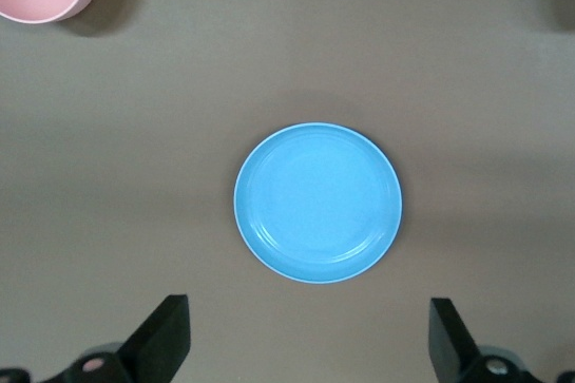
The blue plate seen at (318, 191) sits 496 millimeters from the camera.
